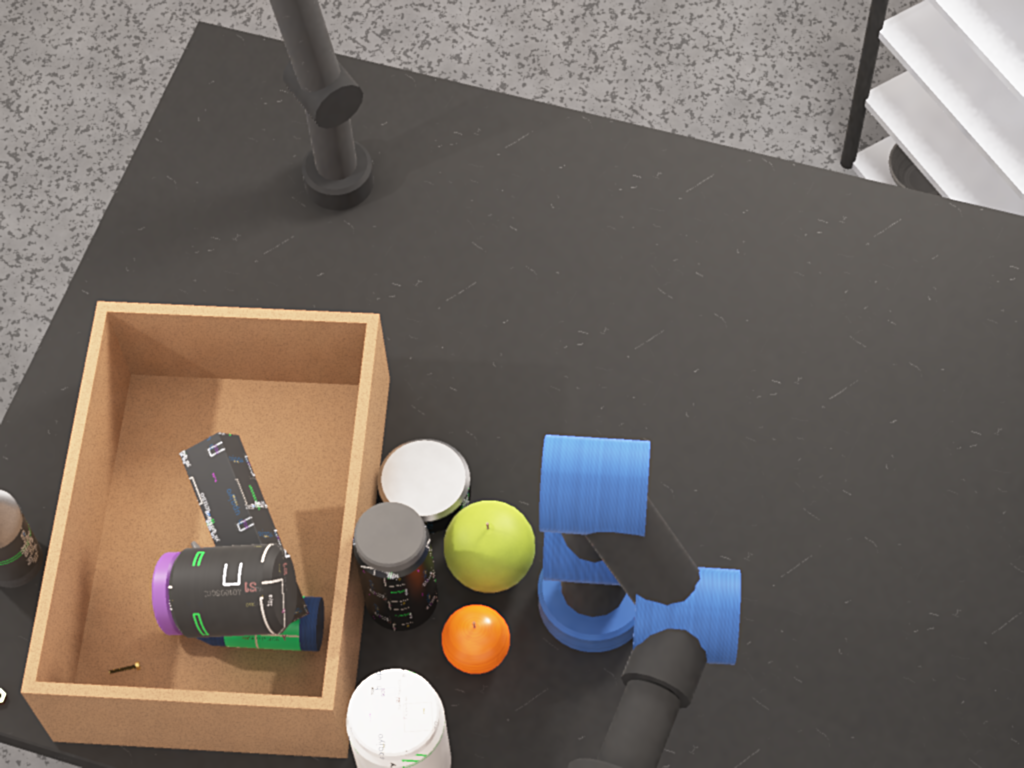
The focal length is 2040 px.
camera-to-jar at (397, 723) distance: 1.66 metres.
greater camera distance (the spot at pixel (354, 43), the can at (426, 481)): The spot at pixel (354, 43).
the spot at pixel (347, 342) or the spot at pixel (127, 96) in front: The spot at pixel (347, 342).
the spot at pixel (213, 639) vs the spot at pixel (999, 112) farther: The spot at pixel (999, 112).
the spot at pixel (43, 314) depth estimate: 2.73 metres.
the spot at pixel (125, 344) depth estimate: 1.92 metres.
